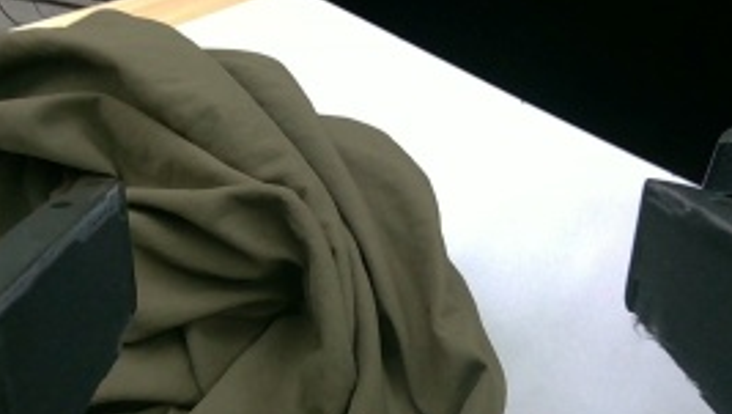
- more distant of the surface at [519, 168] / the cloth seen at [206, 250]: the surface at [519, 168]
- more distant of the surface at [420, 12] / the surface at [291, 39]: the surface at [420, 12]
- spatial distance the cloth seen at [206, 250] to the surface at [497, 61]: 104.4 cm
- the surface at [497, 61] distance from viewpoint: 113.3 cm
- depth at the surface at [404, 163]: 22.3 cm
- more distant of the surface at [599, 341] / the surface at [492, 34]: the surface at [492, 34]
